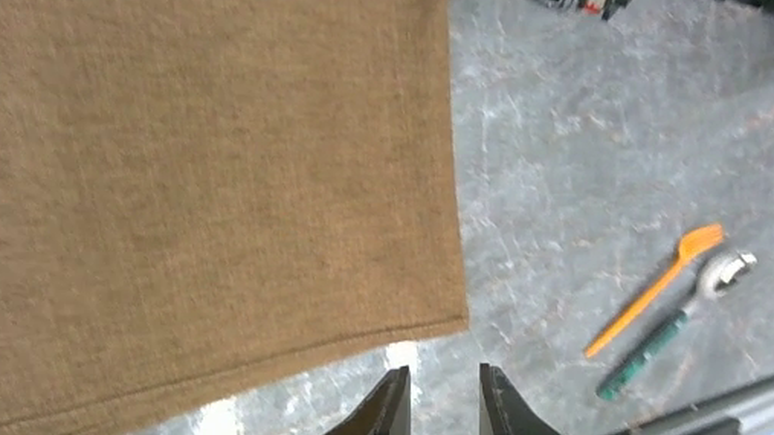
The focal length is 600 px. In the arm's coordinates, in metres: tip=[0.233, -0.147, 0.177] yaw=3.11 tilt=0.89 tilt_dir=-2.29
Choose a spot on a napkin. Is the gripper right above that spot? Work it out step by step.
Napkin: at (199, 164)
Where the gripper would land: (222, 278)
Error right in the picture: about -0.006 m
Error up in the picture: about 0.051 m
Picture right, in the arm's axes = (cos(yaw), sin(yaw)) = (cos(3.11), sin(3.11)) = (-1.000, 0.032)
Picture up, in the arm's axes = (-sin(yaw), cos(yaw)) = (-0.032, -1.000)
Move = error right * picture right + error up * picture up = -0.006 * (-1.000, 0.032) + 0.051 * (-0.032, -1.000) = (0.004, -0.051) m
New position = tip + move = (0.233, -0.147) + (0.004, -0.051) = (0.237, -0.198) m
Distance to move = sqrt(0.004^2 + (-0.051)^2) = 0.051 m
Lined up (within 0.02 m)? 0.051 >= 0.02, so no
